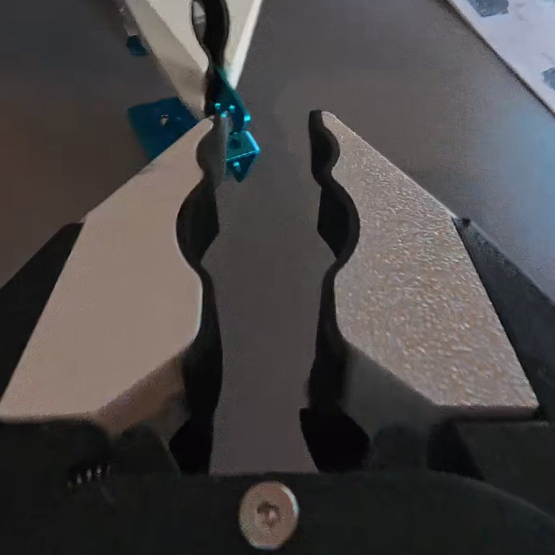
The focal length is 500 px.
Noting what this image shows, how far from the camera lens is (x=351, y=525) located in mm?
56

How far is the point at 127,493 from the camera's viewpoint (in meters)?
0.06

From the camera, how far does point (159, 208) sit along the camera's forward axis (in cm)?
9.7

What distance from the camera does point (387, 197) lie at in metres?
0.10

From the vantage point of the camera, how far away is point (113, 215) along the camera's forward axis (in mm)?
95

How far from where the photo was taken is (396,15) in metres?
0.29

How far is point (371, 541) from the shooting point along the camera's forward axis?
55 millimetres

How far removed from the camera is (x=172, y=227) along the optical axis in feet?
0.30

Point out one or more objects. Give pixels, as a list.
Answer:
- bracket [229,104]
